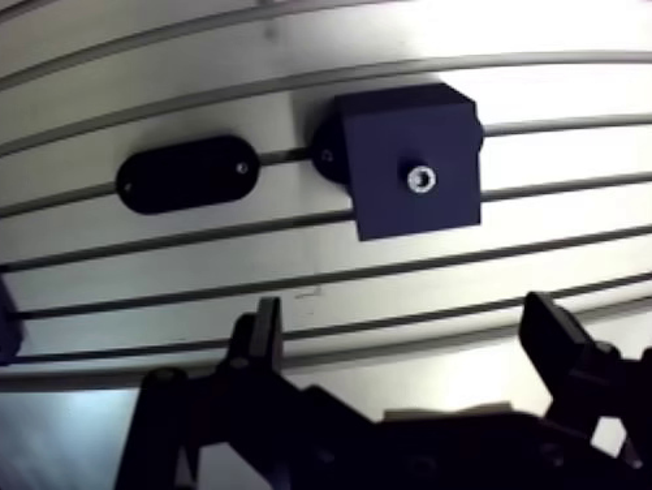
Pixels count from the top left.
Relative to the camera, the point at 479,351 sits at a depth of 41 cm.
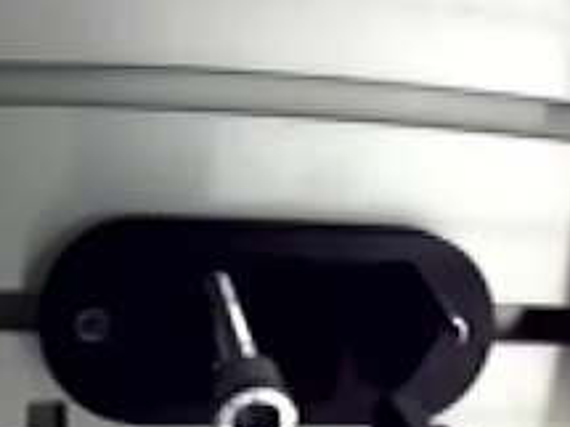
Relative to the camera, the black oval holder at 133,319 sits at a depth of 21 cm.
